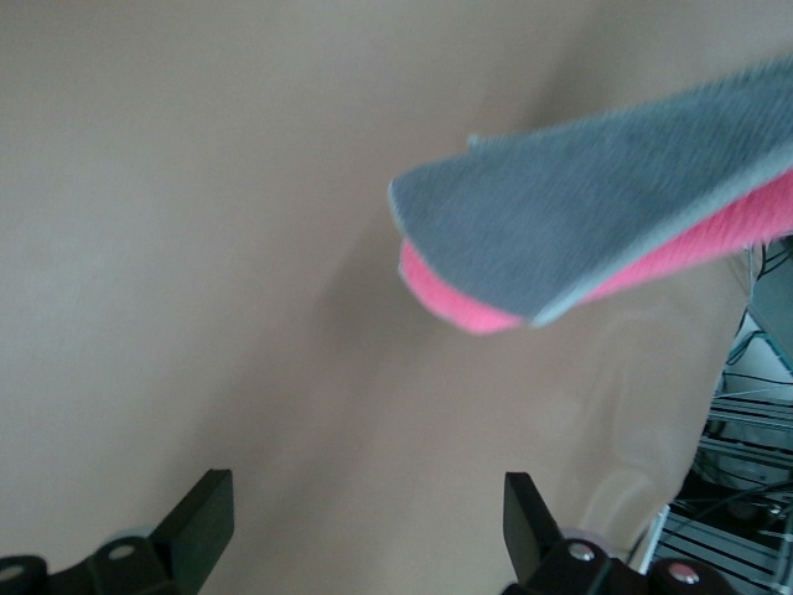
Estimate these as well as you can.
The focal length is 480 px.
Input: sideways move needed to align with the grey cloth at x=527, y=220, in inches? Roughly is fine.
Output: 3 in right, approximately.
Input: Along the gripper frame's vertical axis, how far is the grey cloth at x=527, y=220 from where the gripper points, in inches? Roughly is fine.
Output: Go 4 in up.
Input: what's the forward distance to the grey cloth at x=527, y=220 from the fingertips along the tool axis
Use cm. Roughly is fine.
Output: Approx. 10 cm.
